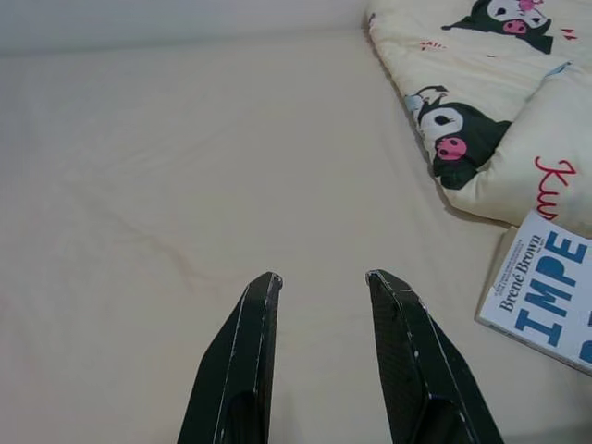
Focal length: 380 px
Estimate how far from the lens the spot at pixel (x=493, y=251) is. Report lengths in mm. around 491mm
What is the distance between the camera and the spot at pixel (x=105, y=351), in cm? around 43.0cm
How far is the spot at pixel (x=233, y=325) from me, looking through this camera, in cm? around 8.2cm
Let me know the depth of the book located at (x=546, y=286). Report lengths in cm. around 42.8cm
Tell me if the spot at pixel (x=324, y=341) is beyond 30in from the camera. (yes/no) no
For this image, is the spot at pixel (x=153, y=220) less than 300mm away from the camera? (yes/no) no
